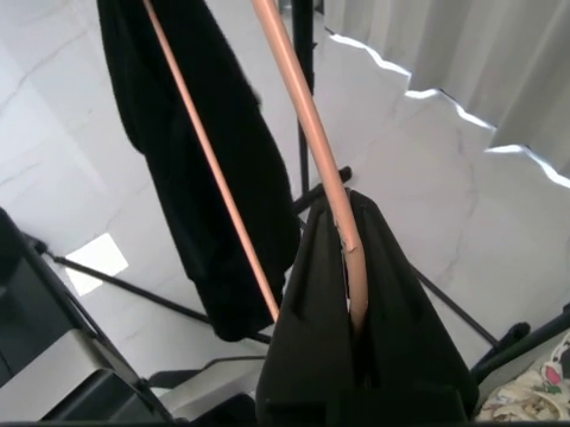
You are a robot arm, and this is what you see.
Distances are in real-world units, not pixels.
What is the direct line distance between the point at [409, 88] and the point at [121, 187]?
About 1.20m.
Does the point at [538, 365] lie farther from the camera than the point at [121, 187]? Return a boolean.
False
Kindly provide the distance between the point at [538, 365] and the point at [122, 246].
About 1.16m.
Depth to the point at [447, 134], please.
About 1.45m.
